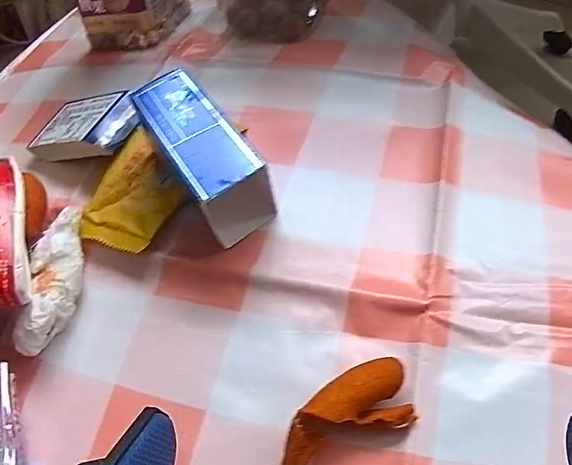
Along the camera's viewing axis, the orange peel near (343, 406) is 7.8 inches out.
Depth-wise, of the small carton near (85, 129) and the blue box near (210, 160), the nearer is the blue box.
From the viewpoint of this photo, the yellow wrapper near (132, 199) is 12.2 inches away.
The z-distance from the camera to the spot at (123, 273) is 11.2 inches.
In this image, the depth of the spot at (23, 316) is roughly 9.5 inches.
